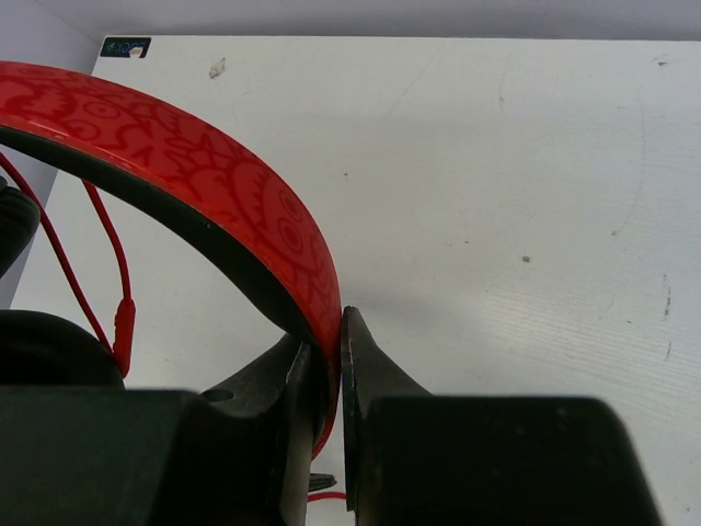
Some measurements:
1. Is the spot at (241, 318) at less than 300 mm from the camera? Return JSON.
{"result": false}
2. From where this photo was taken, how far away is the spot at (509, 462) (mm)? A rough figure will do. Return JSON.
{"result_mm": 34}
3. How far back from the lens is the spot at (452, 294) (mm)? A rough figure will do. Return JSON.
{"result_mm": 407}
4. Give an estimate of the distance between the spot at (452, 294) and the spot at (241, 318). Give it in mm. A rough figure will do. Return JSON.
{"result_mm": 242}
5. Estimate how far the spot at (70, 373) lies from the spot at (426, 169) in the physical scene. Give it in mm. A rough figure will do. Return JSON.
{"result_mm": 362}
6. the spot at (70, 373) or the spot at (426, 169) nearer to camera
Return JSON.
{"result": "spot at (70, 373)"}
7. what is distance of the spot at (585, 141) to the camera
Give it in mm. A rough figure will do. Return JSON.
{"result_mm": 385}
